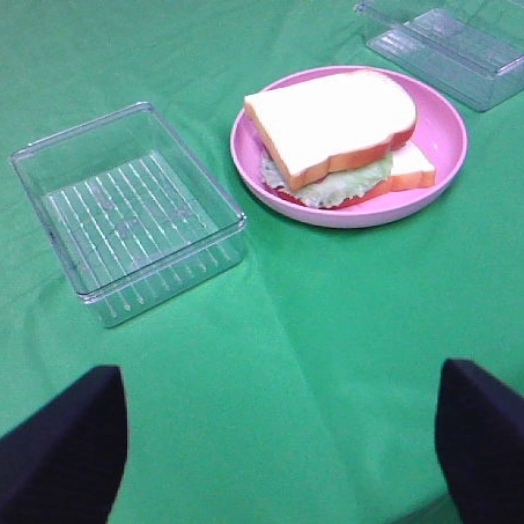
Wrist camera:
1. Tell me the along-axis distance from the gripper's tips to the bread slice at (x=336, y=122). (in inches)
About 15.8 in
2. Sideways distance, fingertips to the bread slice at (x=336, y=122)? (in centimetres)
Right by 5.5 cm
